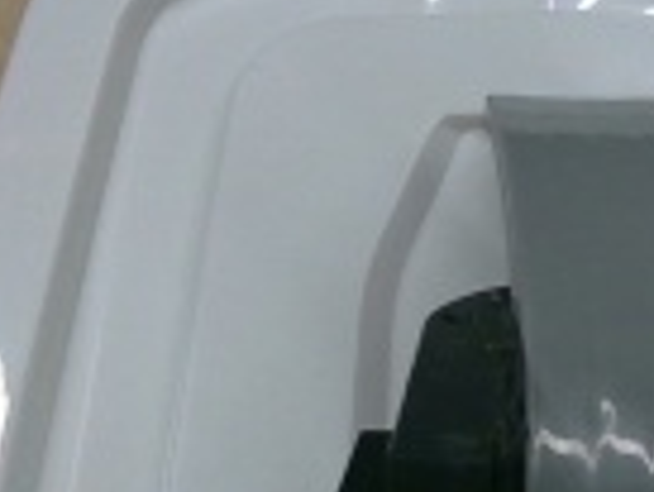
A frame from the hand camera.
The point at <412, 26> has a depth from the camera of 173 mm.
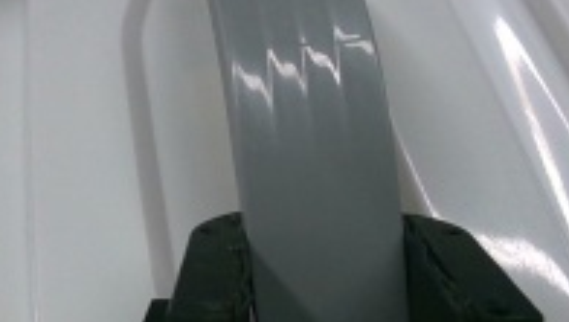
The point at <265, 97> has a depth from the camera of 91 mm.
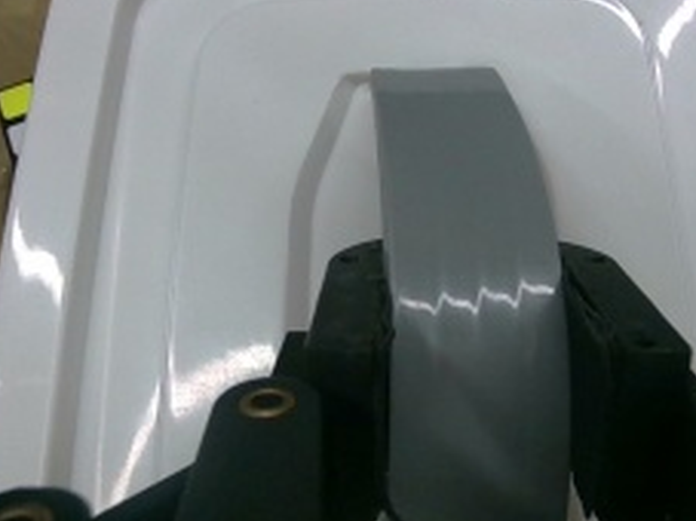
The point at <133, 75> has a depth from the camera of 151 mm.
